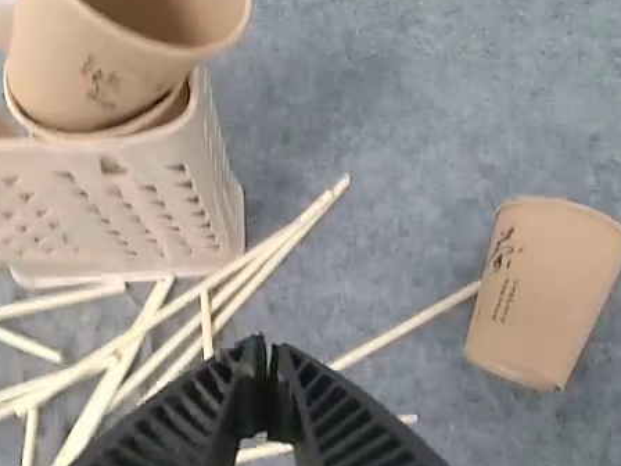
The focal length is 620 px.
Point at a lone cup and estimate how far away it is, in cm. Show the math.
Pixel: (544, 290)
Edge pixels: (486, 262), (597, 318)
Span in pixels = √((597 − 486)² + (318 − 262)²) = 124 px
Physical span ≈ 6.2 cm
Distance = focal length × physical span ÷ span in pixels = 620 × 6.2 ÷ 124 = 31.0 cm
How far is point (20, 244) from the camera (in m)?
0.328
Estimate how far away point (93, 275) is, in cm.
37.3
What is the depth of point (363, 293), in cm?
38.0
